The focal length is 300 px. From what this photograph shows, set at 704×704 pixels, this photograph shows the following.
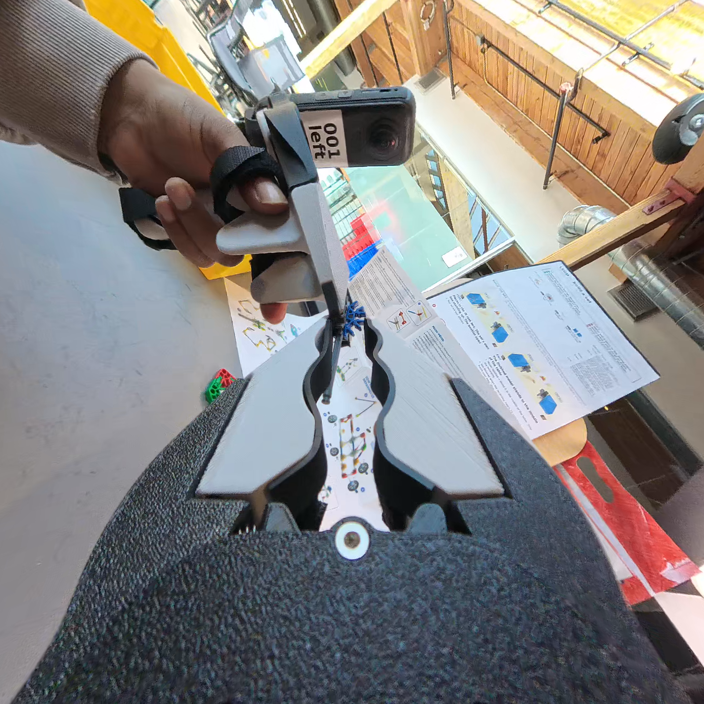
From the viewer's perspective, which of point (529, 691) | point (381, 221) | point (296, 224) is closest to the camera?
point (529, 691)

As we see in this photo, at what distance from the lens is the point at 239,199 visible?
15.5 centimetres

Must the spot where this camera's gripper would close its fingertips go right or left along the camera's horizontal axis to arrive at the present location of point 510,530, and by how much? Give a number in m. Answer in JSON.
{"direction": "right", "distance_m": 0.031}

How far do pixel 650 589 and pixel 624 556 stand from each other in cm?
3.2

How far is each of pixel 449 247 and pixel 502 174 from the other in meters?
1.243

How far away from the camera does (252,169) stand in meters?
0.144

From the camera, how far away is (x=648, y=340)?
3.099 meters

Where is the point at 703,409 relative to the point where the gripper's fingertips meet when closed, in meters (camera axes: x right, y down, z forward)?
(3.329, 0.561, 2.642)

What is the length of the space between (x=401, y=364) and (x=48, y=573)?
224 mm

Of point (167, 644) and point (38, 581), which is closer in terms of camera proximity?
point (167, 644)

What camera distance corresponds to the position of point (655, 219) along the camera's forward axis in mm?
2184

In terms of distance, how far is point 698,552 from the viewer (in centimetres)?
40.9

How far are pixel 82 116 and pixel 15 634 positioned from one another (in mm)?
277

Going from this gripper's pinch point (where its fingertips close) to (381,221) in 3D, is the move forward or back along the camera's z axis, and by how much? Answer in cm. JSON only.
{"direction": "forward", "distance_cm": 480.1}

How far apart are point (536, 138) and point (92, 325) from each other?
5.537 meters

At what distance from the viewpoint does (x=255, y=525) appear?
0.206 feet

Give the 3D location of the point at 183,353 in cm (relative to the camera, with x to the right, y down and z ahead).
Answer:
(-18.2, 0.1, 32.0)

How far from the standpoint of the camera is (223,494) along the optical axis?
6.3 centimetres

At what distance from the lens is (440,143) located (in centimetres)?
476.4

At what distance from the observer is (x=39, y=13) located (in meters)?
0.158

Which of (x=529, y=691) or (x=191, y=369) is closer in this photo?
(x=529, y=691)

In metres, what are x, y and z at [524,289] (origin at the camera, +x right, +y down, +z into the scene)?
(0.328, -0.118, 0.562)

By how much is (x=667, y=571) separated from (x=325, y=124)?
534 millimetres

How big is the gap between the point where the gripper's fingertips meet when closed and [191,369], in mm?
243

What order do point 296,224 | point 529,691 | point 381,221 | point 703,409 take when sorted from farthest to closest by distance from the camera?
point 381,221 → point 703,409 → point 296,224 → point 529,691

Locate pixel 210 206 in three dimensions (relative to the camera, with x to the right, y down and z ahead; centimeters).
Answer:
(-8.7, -8.9, 18.1)
